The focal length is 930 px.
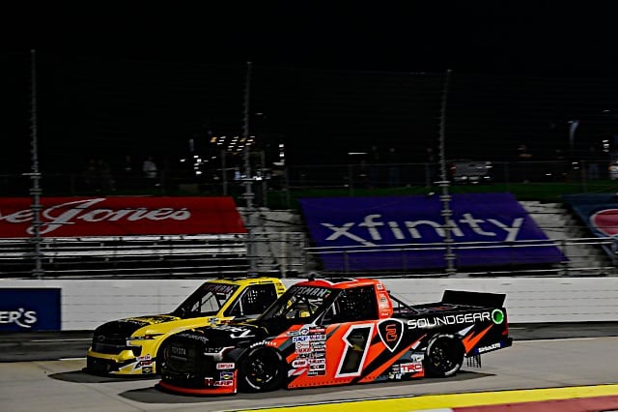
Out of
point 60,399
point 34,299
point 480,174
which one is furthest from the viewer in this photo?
point 480,174

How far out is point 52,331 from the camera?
52.7 ft

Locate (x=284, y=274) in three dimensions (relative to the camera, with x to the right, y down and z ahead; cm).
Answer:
(-46, 128, 1752)

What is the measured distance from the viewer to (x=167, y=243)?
1750 centimetres

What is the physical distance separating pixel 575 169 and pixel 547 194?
0.82 metres

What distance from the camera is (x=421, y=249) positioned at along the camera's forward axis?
1825cm

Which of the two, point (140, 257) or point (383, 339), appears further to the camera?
point (140, 257)

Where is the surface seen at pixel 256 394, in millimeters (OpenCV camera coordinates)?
(-594, 2122, 10539)

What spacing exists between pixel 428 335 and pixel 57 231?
8.23 metres

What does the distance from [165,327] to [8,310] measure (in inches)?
194

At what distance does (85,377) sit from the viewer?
40.3 feet

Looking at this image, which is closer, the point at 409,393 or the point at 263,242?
the point at 409,393

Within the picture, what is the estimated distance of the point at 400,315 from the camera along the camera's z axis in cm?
1168

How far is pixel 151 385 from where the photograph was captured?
11.5 m

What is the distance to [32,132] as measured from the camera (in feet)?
53.7

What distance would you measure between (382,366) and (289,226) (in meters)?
7.41

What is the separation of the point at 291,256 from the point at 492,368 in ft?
19.3

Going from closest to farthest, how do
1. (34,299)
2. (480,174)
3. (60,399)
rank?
1. (60,399)
2. (34,299)
3. (480,174)

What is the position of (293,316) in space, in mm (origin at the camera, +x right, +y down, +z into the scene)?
(-194, 1346, 11359)

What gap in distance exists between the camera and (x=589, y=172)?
19.4 metres

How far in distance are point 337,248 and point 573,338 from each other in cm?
470

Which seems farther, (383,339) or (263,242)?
(263,242)

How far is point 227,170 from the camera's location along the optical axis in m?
17.4
